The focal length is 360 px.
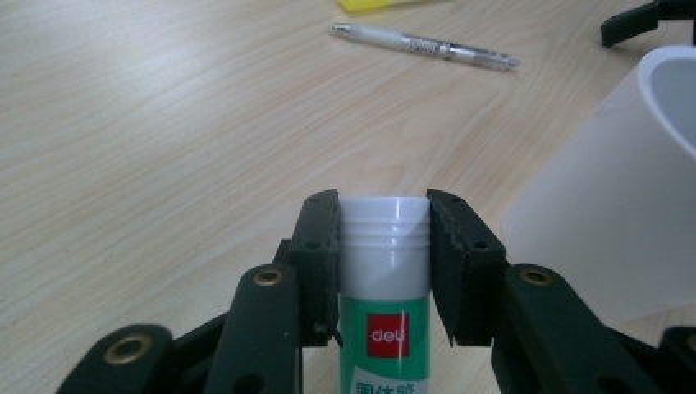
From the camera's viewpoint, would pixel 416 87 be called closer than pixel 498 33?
Yes

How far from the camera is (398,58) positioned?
26.4cm

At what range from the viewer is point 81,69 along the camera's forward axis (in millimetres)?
208

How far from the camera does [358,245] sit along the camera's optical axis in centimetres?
8.9

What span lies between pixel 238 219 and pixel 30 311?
86mm

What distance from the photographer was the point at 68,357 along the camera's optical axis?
13.1cm

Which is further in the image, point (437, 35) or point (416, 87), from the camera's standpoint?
point (437, 35)

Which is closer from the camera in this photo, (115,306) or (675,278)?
(675,278)

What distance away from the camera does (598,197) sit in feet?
0.43

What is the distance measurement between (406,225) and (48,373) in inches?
5.53

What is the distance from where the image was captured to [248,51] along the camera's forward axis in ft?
0.79

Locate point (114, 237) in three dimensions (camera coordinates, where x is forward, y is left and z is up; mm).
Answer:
(158, 104, -18)

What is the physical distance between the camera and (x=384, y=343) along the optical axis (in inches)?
3.36

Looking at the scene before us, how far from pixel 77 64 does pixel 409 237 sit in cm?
23.0

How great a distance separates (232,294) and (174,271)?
0.090 ft

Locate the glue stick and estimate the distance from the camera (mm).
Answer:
(386, 278), 86 mm

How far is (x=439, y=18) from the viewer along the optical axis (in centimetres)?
30.4

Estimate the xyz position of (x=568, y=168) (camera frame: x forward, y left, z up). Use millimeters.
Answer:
(148, -93, 12)
